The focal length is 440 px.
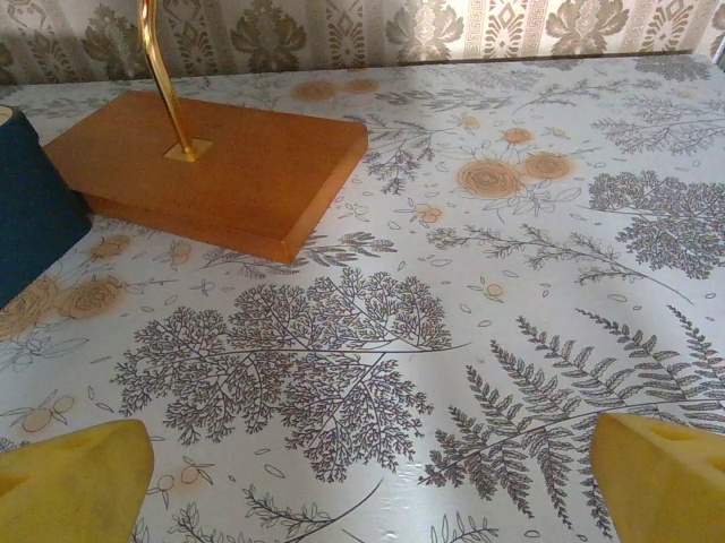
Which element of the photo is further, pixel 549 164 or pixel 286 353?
pixel 549 164

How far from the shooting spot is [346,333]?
8.31 inches

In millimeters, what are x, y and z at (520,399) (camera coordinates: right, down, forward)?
(64, 54, 184)

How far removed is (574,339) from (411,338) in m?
0.074

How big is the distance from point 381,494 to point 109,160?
269 mm

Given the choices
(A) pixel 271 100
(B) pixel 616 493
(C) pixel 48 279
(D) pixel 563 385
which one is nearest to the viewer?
(B) pixel 616 493

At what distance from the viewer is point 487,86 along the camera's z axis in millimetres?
366

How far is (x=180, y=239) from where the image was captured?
262 millimetres

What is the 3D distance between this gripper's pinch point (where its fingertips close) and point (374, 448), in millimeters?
88

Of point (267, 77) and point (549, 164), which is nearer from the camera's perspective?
point (549, 164)

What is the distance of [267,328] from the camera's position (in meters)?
0.215

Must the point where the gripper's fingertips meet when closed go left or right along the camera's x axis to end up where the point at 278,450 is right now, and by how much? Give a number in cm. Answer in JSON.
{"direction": "left", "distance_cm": 3.6}

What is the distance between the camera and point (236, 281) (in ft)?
0.778

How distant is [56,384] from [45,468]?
0.524 ft

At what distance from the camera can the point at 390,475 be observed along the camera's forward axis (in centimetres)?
16.7

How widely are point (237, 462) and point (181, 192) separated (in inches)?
6.45

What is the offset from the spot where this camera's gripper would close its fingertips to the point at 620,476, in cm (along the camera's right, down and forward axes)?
(4.8, 0.4, -0.9)

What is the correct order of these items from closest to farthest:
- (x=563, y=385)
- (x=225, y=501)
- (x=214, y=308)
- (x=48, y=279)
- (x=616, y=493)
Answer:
1. (x=616, y=493)
2. (x=225, y=501)
3. (x=563, y=385)
4. (x=214, y=308)
5. (x=48, y=279)

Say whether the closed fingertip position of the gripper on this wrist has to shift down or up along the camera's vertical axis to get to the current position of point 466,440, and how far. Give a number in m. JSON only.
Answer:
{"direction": "down", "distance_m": 0.031}

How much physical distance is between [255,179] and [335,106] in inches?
4.94

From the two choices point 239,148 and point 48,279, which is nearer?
point 48,279

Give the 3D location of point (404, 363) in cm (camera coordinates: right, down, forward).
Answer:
(1.7, 4.1, 19.8)

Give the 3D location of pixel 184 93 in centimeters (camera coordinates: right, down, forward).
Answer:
(-16.1, -15.8, 39.0)

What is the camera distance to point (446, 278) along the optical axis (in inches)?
9.06

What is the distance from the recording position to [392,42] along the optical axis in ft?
1.323

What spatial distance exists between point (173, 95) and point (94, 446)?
9.62 inches

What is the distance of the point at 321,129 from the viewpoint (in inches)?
11.82
